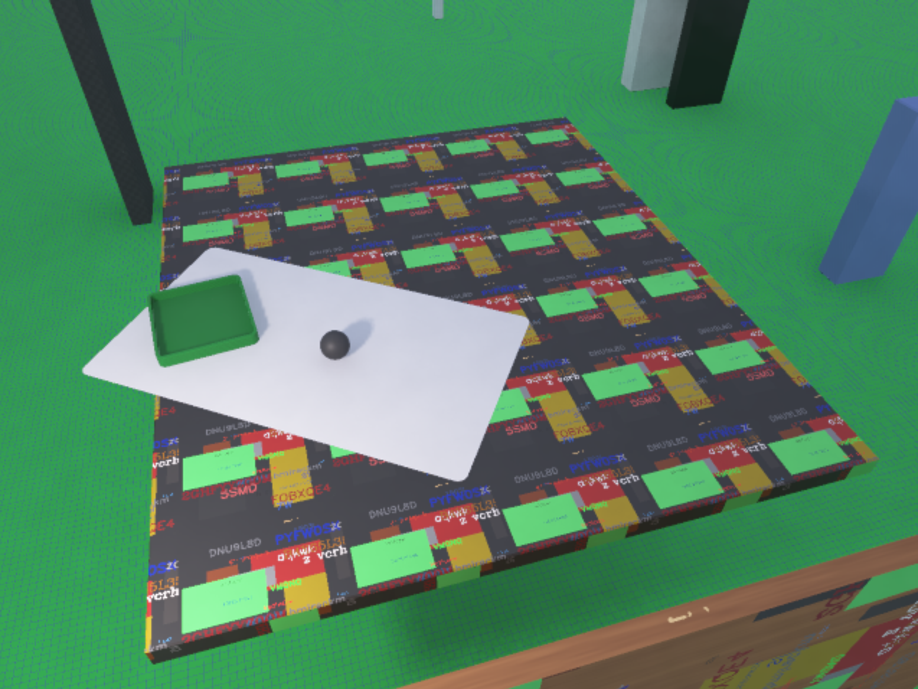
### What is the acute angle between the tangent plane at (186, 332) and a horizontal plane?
0°.

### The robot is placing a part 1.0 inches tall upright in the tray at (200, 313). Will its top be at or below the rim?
No.

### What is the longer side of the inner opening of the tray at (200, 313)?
5.5 inches.

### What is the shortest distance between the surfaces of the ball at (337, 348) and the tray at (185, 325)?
3.7 inches.

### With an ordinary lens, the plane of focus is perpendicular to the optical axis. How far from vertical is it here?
43°.

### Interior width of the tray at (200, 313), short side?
4.9 inches.

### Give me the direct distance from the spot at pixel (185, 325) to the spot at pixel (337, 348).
9.4 inches.

